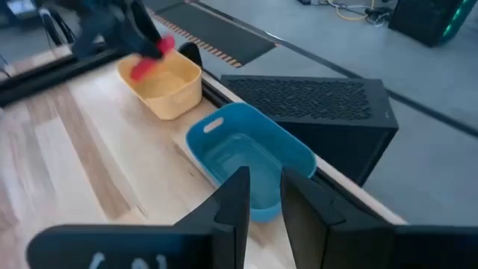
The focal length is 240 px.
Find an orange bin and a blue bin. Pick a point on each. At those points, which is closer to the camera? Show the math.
Orange bin: pixel (175, 73), depth ≈ 49.2 cm
Blue bin: pixel (236, 139), depth ≈ 37.7 cm
Comparison: 37.7 < 49.2
Closer: blue bin
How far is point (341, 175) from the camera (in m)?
0.321
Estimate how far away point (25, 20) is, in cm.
268.4
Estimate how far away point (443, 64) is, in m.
1.882
